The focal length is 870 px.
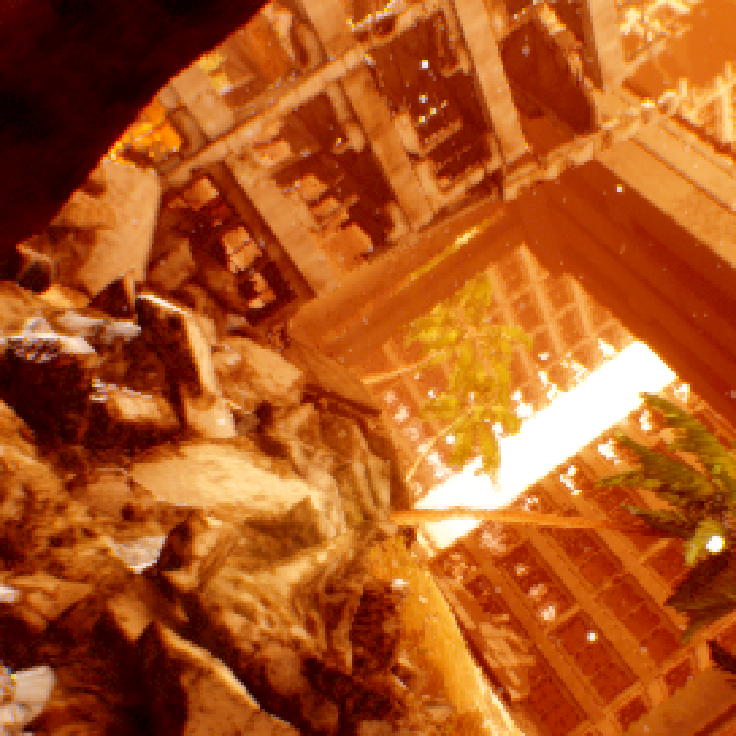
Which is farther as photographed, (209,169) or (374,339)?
(374,339)

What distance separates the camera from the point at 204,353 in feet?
39.5

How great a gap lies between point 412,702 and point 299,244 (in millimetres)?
14771

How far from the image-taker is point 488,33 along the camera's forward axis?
2041 centimetres

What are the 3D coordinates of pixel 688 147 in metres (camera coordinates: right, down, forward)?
(12.13, -8.16, 32.50)

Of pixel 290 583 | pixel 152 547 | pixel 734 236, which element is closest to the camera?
pixel 152 547

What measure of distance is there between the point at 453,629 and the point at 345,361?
16.6 metres

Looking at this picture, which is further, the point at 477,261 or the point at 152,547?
the point at 477,261

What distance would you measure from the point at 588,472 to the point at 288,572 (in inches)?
1796

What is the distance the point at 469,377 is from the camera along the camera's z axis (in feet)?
144

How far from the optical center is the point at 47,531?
722cm

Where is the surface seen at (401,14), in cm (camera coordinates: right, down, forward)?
(82, -728, 1910)

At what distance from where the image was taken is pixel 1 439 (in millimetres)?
7592

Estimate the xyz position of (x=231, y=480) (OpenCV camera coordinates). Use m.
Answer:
(-1.50, 1.31, 9.89)

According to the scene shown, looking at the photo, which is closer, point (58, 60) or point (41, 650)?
point (58, 60)

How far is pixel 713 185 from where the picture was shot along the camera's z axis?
3108cm

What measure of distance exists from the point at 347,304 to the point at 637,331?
1427cm

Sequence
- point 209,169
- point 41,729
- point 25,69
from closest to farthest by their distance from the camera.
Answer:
point 25,69 < point 41,729 < point 209,169

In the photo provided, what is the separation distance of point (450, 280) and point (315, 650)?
1444 inches

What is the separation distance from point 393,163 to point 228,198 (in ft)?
13.3

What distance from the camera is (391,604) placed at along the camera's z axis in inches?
410

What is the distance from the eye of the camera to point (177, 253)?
1822cm

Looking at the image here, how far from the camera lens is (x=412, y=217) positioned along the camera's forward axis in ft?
74.3
